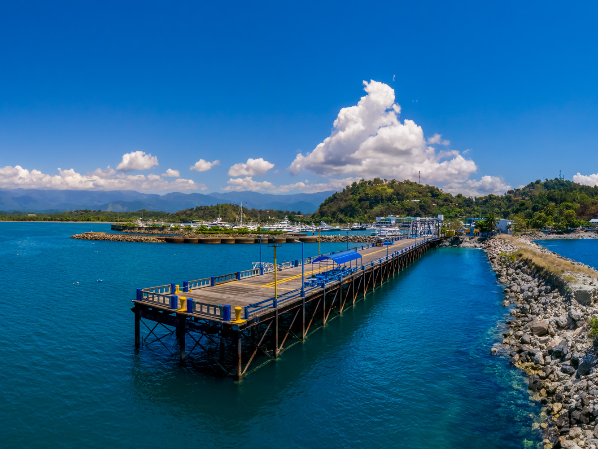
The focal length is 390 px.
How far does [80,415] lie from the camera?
748 inches

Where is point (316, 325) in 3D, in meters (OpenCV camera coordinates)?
(1.66, 8.69, 33.10)

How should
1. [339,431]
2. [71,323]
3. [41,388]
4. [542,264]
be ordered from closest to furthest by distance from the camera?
[339,431], [41,388], [71,323], [542,264]

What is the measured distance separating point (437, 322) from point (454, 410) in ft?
52.0

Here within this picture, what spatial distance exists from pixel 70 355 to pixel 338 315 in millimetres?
21380

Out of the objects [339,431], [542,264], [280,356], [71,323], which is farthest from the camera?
[542,264]

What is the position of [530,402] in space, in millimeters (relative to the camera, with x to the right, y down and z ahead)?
(11799, 9083, 18947)

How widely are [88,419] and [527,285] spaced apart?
4280 centimetres

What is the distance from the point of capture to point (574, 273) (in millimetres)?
36493

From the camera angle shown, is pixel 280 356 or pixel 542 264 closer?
pixel 280 356

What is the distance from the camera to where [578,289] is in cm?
2943

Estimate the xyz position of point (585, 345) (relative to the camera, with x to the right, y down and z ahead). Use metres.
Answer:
(16.55, 7.04, 21.28)

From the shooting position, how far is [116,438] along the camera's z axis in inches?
673

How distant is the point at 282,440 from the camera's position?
1665 cm

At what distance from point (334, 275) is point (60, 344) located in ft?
72.5

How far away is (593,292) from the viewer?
28.3m

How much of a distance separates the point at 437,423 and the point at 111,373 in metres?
18.4

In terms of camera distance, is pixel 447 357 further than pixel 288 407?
Yes

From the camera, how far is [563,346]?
2232 centimetres

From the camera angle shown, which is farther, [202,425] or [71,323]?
[71,323]

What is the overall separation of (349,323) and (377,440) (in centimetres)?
1805

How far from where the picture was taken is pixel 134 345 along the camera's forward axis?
2729 centimetres

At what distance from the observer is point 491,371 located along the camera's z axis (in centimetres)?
2289
